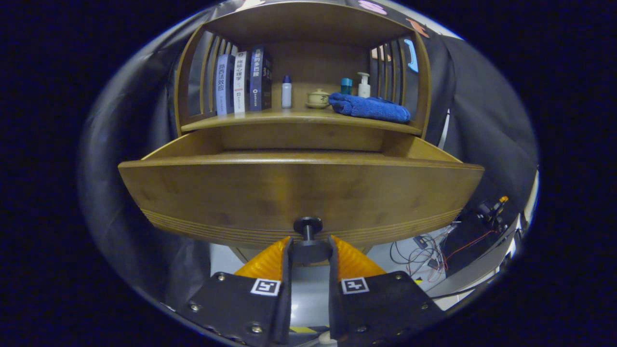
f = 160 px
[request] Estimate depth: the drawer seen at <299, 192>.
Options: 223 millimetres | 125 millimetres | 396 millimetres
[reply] 125 millimetres
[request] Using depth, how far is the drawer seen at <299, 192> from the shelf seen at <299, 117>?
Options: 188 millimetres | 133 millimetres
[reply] 188 millimetres
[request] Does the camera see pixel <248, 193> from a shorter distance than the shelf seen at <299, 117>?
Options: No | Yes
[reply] Yes
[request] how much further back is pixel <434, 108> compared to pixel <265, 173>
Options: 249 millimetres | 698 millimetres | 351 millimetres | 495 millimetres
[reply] 495 millimetres
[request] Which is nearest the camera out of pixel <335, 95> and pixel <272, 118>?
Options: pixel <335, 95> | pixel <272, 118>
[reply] pixel <272, 118>
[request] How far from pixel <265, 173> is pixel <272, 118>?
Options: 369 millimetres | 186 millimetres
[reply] 186 millimetres
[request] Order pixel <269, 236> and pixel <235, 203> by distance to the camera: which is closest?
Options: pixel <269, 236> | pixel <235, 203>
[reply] pixel <235, 203>
